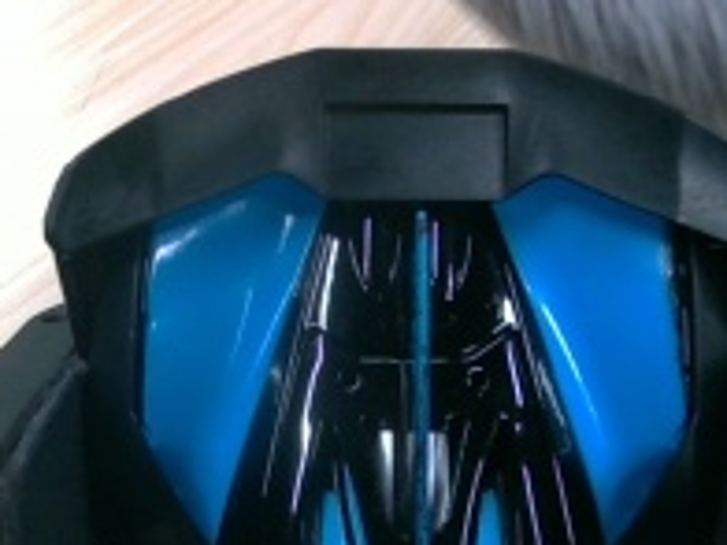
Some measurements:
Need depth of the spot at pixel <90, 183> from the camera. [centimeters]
About 7 centimeters from the camera.
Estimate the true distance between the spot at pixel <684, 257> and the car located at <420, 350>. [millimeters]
About 26 millimeters.
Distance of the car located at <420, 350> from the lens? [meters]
0.07 meters from the camera.
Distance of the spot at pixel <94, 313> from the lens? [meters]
0.08 meters.
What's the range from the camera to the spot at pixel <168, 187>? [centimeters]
Approximately 7 centimeters.
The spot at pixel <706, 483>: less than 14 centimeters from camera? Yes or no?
yes
